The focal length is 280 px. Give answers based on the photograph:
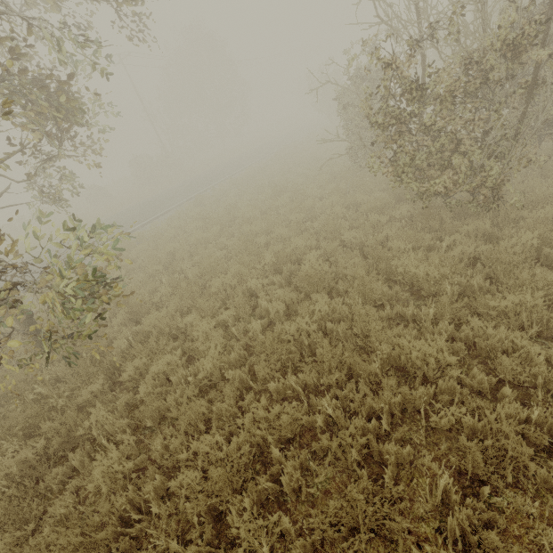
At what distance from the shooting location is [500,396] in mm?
3313

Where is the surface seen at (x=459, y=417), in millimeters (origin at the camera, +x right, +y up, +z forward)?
(2157, -1648, 3356)

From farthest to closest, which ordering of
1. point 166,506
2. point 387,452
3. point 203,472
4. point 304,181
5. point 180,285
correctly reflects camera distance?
point 304,181 > point 180,285 > point 203,472 > point 166,506 > point 387,452

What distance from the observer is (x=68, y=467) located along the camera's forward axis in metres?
4.21

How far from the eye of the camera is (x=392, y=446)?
117 inches

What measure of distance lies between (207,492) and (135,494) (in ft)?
2.95

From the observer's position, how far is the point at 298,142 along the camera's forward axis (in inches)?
998

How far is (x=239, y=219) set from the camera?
11.4m

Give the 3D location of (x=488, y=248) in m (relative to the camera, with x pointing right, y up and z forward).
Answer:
(4.02, 0.53, 5.40)

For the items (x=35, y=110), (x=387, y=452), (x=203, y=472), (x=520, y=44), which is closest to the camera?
(x=387, y=452)

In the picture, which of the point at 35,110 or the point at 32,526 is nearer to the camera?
the point at 32,526

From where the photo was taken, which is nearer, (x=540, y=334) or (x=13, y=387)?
(x=540, y=334)

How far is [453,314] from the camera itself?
4495 millimetres

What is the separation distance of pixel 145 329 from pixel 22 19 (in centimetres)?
531

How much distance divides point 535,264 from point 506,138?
8.28ft

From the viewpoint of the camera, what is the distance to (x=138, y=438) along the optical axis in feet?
14.4

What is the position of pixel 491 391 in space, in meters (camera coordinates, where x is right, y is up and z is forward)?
(2.65, -1.41, 3.53)

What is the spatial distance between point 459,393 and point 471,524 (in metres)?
1.32

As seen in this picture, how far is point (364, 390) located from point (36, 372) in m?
6.98

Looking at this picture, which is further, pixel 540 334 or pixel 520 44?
pixel 520 44

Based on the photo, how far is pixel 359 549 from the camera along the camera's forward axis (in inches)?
105
